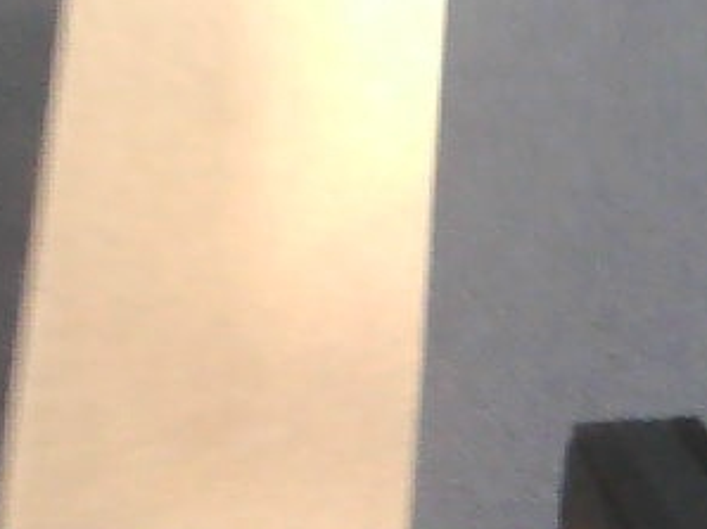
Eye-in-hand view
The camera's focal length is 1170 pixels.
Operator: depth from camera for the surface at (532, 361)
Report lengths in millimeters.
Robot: 323 millimeters
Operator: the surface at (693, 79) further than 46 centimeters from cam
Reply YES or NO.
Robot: NO
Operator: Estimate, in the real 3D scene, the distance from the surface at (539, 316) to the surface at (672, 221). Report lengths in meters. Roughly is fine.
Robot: 0.04 meters
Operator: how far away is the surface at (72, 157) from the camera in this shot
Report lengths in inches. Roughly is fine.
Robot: 6 inches
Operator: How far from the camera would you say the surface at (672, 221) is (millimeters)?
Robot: 331 millimeters
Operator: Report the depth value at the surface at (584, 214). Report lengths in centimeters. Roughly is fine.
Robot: 33 centimeters
